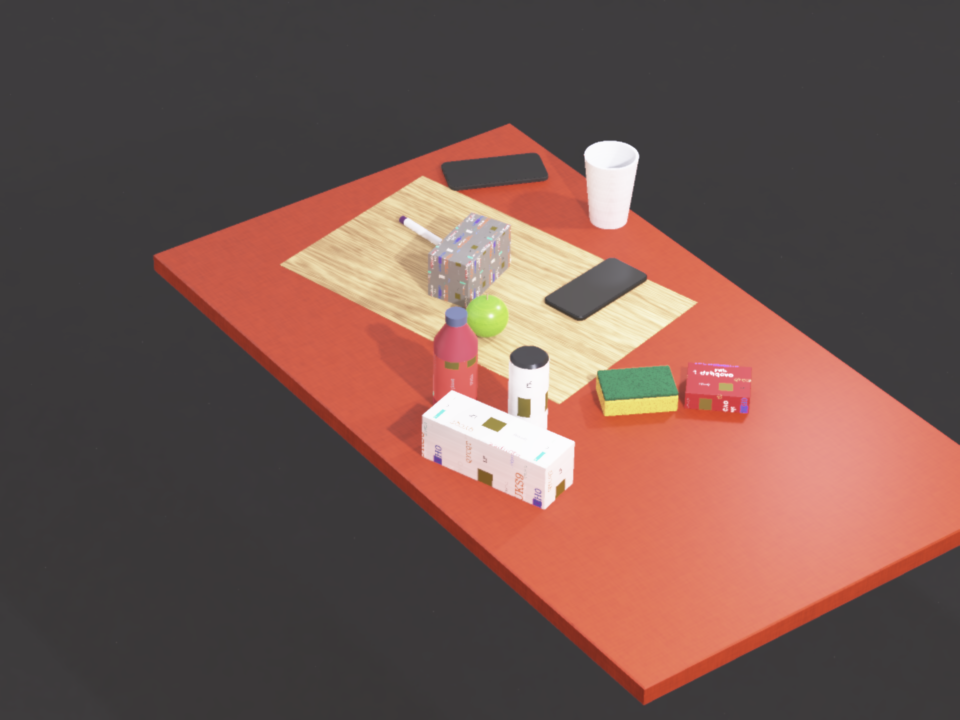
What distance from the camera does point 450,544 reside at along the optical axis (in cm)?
515.1

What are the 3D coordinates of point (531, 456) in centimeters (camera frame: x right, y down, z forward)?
(6.7, 12.6, 376.2)

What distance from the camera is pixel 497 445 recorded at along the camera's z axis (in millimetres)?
3780

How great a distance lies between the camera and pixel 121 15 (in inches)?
263.29

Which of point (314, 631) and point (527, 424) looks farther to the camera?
point (314, 631)

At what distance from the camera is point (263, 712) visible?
478.9 centimetres

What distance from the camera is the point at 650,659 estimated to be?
3551mm

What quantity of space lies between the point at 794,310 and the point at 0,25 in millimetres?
2055

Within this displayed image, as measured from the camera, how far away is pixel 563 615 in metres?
3.616

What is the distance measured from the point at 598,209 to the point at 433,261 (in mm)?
310

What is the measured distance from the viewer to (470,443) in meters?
3.804

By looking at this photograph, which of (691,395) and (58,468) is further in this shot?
(58,468)

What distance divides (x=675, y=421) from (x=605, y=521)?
9.52 inches

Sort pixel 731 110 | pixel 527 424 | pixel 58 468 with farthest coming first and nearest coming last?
pixel 731 110 > pixel 58 468 > pixel 527 424

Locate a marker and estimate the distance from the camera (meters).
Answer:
[420,230], 4.300 meters

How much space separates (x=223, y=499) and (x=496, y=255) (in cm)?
123.3

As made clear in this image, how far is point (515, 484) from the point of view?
3793 mm

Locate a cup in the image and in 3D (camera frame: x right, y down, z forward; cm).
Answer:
(610, 182), at (19.3, -26.3, 427.1)

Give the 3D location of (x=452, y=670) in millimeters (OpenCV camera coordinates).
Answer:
(-47, 525, 4881)
